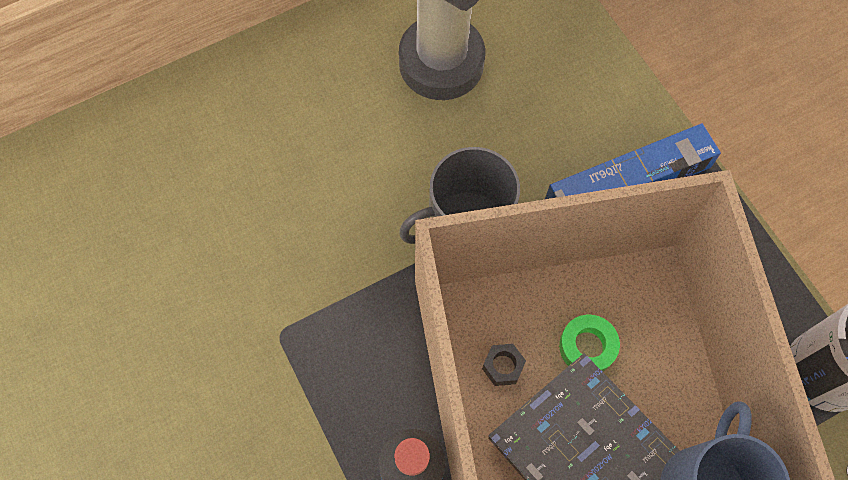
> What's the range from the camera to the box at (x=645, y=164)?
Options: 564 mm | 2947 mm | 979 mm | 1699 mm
979 mm
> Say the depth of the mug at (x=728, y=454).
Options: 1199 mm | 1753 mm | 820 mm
820 mm
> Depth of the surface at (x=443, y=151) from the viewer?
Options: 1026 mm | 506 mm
1026 mm
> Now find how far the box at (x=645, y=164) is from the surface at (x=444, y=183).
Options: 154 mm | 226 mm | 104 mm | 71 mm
226 mm
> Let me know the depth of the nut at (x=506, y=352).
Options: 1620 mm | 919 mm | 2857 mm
919 mm
